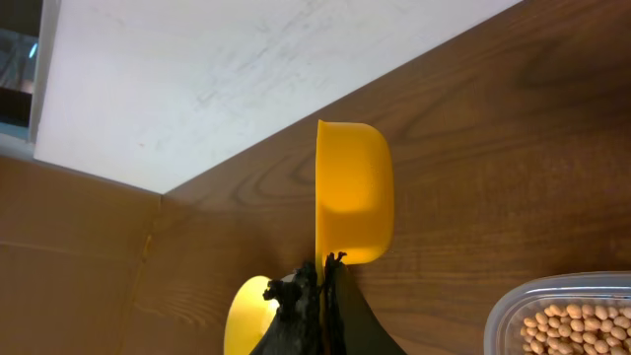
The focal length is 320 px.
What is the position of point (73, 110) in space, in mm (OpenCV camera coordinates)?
(-457, -124, 605)

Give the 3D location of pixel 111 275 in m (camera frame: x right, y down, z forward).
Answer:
(-0.577, 0.287, 0.911)

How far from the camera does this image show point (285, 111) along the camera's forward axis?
0.54m

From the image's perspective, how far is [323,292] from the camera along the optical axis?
0.249 feet

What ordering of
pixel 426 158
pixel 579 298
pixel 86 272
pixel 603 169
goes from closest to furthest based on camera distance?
pixel 579 298 < pixel 603 169 < pixel 426 158 < pixel 86 272

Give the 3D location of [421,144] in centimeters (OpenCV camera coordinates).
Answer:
(12.1, -3.5, 35.5)

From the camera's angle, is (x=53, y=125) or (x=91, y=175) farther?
(x=91, y=175)

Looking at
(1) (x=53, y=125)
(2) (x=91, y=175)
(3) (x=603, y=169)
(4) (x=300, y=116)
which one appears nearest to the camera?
(3) (x=603, y=169)

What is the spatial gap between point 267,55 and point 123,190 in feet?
2.58

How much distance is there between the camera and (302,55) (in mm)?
416

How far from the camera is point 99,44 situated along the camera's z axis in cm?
43.3

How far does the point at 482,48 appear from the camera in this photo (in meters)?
0.34

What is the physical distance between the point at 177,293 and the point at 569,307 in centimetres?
72.3

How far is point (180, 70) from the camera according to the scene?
464 mm

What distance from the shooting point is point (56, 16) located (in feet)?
1.30

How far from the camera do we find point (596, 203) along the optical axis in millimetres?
226

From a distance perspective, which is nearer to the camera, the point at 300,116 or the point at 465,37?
the point at 465,37

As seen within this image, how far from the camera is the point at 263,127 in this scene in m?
0.59

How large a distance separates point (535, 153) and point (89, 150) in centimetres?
88.9

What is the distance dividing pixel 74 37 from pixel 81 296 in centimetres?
73.2

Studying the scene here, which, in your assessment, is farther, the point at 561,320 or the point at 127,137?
the point at 127,137

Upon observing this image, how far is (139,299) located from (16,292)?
272mm

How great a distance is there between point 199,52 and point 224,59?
0.03 m
